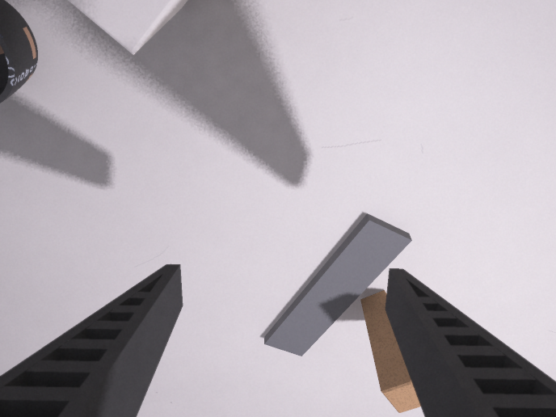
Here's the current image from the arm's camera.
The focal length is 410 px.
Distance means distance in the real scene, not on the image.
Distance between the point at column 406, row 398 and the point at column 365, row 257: 6.8 centimeters
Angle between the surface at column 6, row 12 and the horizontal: 85°
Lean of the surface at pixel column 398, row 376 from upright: 0°
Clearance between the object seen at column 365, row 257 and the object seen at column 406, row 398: 0.6 centimeters
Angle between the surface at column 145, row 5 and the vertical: 90°
